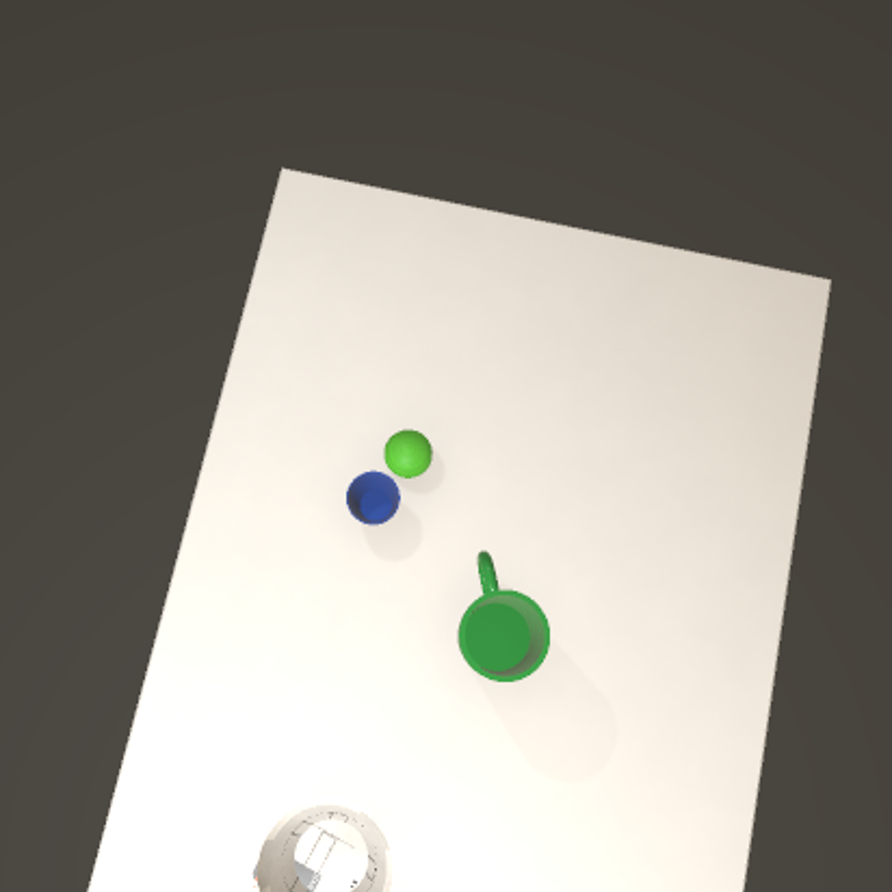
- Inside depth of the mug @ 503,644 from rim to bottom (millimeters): 89 mm
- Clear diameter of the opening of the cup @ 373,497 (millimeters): 43 mm
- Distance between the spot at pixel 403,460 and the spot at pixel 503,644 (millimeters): 181 mm
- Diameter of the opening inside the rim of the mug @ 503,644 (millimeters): 62 mm
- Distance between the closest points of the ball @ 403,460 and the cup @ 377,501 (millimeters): 11 mm
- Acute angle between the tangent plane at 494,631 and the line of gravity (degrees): 90 deg
